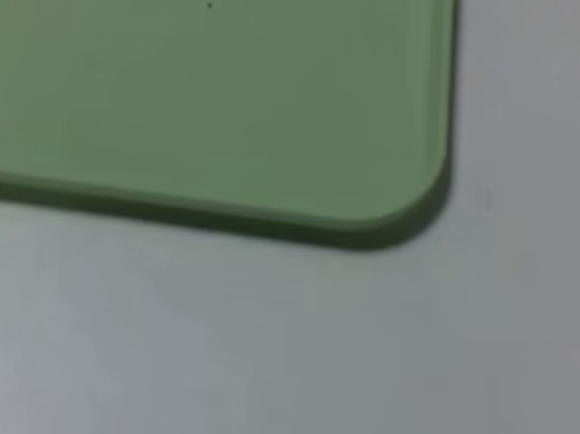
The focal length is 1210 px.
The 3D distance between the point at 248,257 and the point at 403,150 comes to 67 millimetres.
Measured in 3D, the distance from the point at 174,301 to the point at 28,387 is 53 millimetres.
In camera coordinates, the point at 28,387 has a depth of 365 millimetres.
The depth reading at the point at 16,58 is 420 millimetres.
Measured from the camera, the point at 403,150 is 415 millimetres away.
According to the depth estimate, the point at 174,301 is 383 millimetres from the camera.
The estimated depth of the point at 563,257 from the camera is 402 millimetres.
